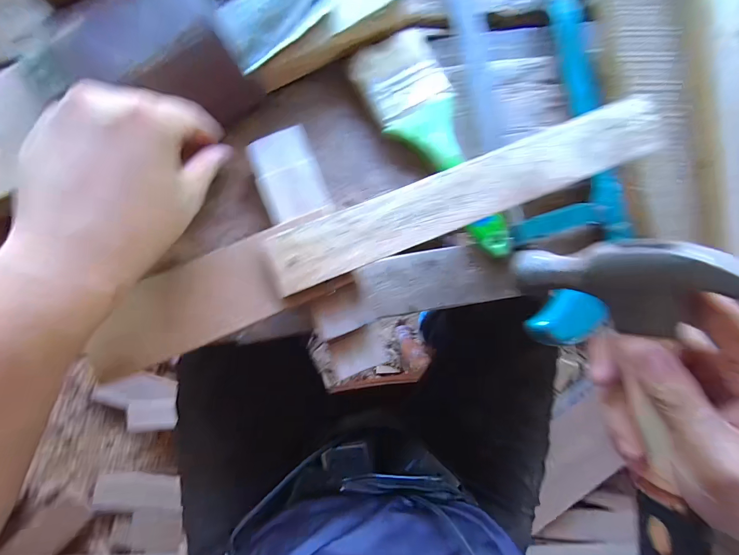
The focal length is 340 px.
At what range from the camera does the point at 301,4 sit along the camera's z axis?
9.91 inches

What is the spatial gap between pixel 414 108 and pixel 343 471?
0.36 metres

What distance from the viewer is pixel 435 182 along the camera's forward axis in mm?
235

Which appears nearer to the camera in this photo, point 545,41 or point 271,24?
point 271,24

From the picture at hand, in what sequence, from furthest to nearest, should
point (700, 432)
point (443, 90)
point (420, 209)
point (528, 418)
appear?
point (528, 418) → point (443, 90) → point (420, 209) → point (700, 432)

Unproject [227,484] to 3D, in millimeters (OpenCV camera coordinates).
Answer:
(-164, 240, 398)

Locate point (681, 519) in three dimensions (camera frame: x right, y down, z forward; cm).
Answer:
(18.0, 13.9, 19.8)

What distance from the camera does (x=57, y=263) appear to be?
0.541 ft

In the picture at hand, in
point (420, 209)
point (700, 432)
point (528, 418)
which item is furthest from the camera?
point (528, 418)

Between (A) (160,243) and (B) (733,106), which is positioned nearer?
(A) (160,243)

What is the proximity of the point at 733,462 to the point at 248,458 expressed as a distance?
16.74 inches

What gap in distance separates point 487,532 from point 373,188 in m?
0.37

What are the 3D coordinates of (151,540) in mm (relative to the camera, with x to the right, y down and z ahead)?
(-618, 743, 973)

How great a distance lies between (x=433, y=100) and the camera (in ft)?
0.89

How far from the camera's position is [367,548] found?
0.28 meters

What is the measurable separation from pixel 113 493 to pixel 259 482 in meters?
0.87

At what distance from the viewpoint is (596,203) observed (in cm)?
27.9

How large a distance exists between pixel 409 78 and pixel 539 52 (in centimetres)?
11.8

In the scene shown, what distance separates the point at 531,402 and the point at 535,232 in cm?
28.4

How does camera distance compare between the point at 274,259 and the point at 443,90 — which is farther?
the point at 443,90

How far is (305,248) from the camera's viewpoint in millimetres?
229

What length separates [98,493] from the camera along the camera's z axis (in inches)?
36.76

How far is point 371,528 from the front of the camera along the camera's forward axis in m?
0.30
